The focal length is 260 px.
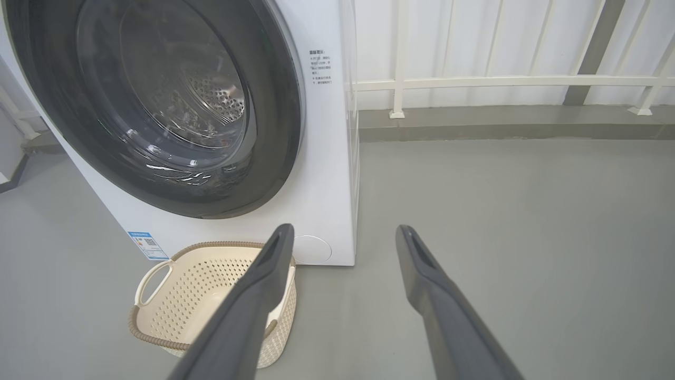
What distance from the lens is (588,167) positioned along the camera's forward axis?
0.827m

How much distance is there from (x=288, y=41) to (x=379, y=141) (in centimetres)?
83.1

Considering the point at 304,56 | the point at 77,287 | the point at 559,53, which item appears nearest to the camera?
the point at 304,56

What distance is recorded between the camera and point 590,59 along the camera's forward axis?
3.211 feet

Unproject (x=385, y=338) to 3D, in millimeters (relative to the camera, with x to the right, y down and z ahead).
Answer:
(95, 279, 484)

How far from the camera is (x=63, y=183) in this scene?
1180mm

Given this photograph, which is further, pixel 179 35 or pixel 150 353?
pixel 150 353

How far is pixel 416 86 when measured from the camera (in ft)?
3.497

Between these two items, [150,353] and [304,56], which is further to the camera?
[150,353]

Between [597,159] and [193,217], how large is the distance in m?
1.243

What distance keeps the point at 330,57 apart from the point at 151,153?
38.8 cm

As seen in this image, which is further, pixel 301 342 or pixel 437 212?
pixel 437 212

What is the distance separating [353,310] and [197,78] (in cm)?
51.7

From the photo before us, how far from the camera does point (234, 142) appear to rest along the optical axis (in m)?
0.460

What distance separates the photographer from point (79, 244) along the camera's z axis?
818mm

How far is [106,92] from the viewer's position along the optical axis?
44.6 cm

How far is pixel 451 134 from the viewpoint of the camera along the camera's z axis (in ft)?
3.527

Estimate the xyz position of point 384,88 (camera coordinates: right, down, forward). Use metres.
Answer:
(0.210, -0.420, 1.086)

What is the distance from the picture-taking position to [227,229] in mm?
585

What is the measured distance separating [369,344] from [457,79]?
1027 millimetres

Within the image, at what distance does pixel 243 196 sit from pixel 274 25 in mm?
268

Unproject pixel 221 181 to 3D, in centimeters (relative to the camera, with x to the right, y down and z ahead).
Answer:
(-19.9, -1.3, 46.1)

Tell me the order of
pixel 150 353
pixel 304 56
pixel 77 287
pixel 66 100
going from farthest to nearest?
pixel 77 287
pixel 150 353
pixel 66 100
pixel 304 56
